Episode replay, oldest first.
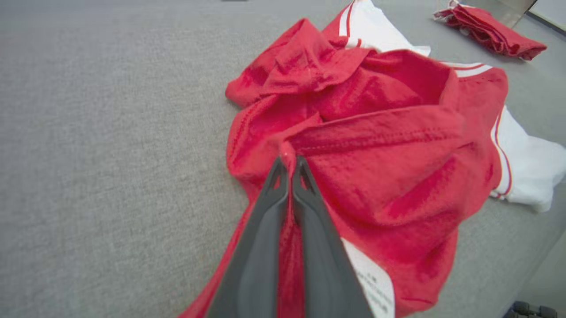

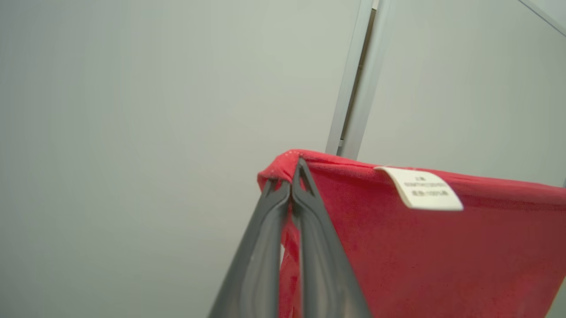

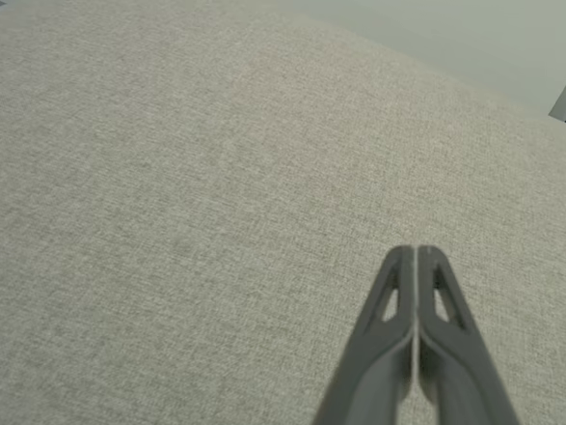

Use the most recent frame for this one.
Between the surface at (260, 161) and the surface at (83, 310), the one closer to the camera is the surface at (83, 310).
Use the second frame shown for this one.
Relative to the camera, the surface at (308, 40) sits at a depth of 16.4 inches.
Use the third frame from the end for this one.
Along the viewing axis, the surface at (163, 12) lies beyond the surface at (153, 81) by 3.1 inches.
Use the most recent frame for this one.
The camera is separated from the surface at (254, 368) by 7.0 inches.
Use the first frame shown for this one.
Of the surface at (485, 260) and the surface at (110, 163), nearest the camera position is the surface at (110, 163).
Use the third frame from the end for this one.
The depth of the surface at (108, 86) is 6.7 inches.
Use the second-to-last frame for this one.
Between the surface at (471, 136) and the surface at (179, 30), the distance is 28.7 inches.
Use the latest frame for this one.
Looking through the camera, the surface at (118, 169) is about 9.4 inches away.
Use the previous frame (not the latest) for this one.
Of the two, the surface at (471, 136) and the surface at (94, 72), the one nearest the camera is the surface at (94, 72).
